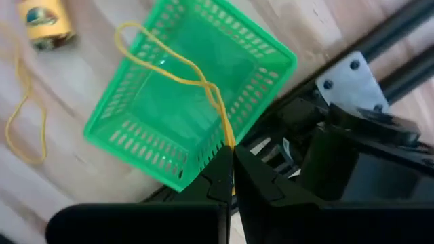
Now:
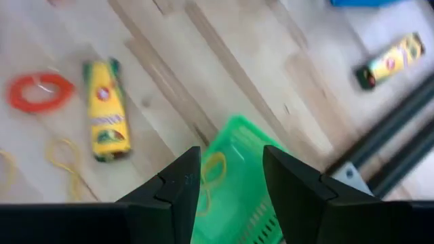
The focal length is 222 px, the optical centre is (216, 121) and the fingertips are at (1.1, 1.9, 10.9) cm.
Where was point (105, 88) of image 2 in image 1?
out of view
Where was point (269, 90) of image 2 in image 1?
out of view
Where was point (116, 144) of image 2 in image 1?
[51, 27]
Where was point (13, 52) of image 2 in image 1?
out of view
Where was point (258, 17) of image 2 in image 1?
out of view
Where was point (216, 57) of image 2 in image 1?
out of view
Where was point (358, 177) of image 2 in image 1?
[366, 70]
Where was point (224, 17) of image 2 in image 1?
out of view
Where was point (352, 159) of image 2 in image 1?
[361, 49]
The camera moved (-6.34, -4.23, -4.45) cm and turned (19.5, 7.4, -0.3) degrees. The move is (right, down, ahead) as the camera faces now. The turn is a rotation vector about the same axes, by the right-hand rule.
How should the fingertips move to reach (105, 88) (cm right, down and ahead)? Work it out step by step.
Same point in image 1: out of view, so can't triangulate
Depth by eye ≈ 23.2 cm
Right of the camera ≈ -11.8 cm
Down from the camera ≈ -3.5 cm
From the fingertips = (right, down, depth) - fingertips = (-11.8, -3.5, 23.2) - (1.1, 1.9, 10.9) = (-12.9, -5.4, 12.3) cm
Between the fingers? no
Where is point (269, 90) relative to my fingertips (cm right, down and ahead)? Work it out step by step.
Same point in image 1: out of view, so can't triangulate
Depth by eye ≈ 28.5 cm
Right of the camera = (x - centre x) × depth / focal length = (269 - 216) × 28.5 / 222 = 6.8 cm
Down from the camera = (y - centre y) × depth / focal length = (90 - 121) × 28.5 / 222 = -4.0 cm
From the fingertips = (right, down, depth) - fingertips = (6.8, -4.0, 28.5) - (1.1, 1.9, 10.9) = (5.7, -5.9, 17.6) cm
Between the fingers? no
